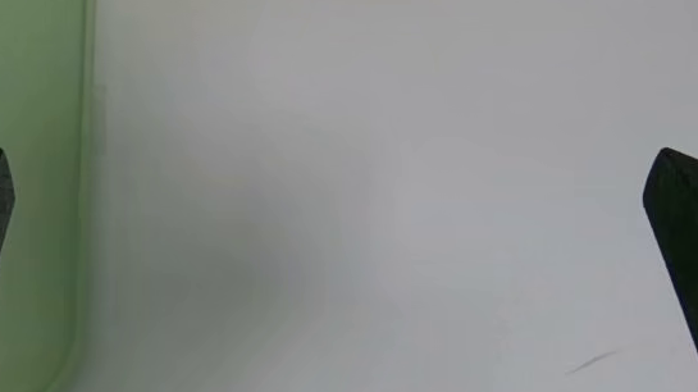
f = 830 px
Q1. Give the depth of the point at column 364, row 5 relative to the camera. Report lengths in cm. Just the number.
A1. 36.7

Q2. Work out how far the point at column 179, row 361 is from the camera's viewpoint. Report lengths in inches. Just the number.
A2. 12.7

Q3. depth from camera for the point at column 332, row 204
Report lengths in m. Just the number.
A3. 0.344

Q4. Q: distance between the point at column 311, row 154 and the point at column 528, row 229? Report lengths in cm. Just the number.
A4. 9.3

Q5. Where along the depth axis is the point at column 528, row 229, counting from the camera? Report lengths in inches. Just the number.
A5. 13.6

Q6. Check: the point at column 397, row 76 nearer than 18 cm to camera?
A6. no

